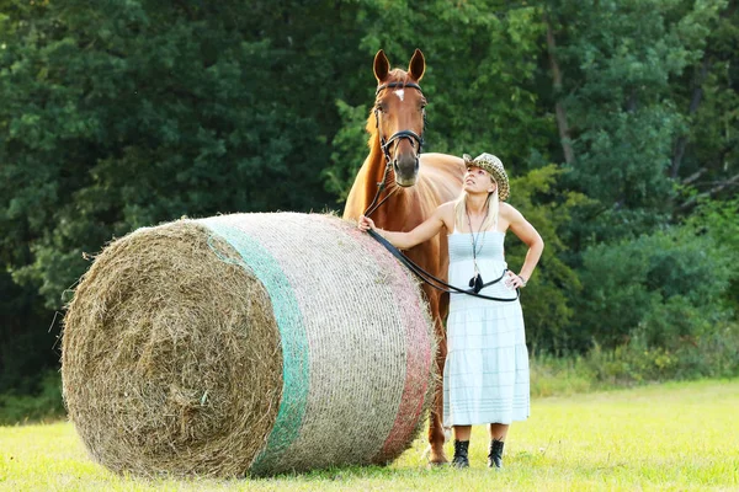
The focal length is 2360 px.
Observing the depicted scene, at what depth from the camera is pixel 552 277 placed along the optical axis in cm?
4884

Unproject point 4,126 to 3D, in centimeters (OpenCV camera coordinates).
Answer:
(-771, -254, 4987)

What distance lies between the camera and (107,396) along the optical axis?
14.8 metres

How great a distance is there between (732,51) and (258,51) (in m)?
16.3

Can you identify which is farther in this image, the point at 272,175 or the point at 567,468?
the point at 272,175

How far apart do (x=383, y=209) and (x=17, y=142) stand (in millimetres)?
35093

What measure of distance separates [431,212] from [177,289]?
326 cm

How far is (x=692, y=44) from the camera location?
5806 cm

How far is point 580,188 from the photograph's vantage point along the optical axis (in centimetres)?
5453

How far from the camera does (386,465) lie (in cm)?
1564

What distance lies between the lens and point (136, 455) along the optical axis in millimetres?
14555

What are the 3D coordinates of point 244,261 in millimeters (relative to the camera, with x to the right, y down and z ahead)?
(-743, 92, 14039)

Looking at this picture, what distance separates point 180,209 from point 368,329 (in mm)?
35386

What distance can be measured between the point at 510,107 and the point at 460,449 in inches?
1620

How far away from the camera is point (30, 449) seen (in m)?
20.3

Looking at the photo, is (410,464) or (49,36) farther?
(49,36)

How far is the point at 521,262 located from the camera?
147 feet

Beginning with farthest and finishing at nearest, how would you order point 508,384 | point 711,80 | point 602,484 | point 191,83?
point 711,80 → point 191,83 → point 508,384 → point 602,484

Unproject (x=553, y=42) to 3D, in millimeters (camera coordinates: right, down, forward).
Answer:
(4482, -4962, 57469)

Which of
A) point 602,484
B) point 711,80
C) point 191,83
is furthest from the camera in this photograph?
point 711,80

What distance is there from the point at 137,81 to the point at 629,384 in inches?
577

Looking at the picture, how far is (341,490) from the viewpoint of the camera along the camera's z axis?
12.6 m

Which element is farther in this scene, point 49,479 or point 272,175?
point 272,175
